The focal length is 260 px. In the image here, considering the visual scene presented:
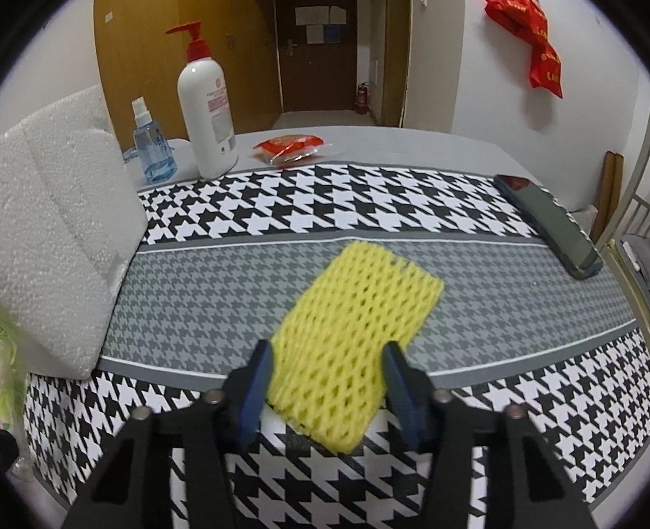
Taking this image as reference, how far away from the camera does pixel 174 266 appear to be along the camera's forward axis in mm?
183

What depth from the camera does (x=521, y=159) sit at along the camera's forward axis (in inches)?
41.66

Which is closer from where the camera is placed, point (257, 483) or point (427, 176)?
point (257, 483)

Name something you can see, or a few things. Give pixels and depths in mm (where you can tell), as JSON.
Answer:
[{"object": "foam box", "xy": [53, 246]}, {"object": "white pump bottle", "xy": [207, 107], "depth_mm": 218}, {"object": "yellow foam net", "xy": [357, 301]}, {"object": "dark phone", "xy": [551, 225]}, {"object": "red packet", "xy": [291, 147], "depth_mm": 272}, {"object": "blue spray bottle", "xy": [152, 145], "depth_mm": 269}]

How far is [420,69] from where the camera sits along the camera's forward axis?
1.221 m

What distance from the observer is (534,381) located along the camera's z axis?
107 millimetres

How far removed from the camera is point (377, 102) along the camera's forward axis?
8.271 feet

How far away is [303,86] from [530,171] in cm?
309.9

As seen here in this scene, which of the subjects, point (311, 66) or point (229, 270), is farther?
point (311, 66)

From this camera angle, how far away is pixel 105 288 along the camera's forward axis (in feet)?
0.475

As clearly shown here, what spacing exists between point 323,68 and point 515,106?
113.65 inches

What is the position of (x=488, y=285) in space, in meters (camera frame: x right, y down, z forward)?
(0.117, 0.014, 0.160)

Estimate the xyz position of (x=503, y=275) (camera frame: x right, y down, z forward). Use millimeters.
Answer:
(138, 6, 166)

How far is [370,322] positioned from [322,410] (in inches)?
2.04

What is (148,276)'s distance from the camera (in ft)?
0.581

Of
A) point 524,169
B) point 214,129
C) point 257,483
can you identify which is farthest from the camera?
point 524,169

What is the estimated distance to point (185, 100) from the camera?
8.04 inches

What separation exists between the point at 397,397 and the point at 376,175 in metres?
0.233
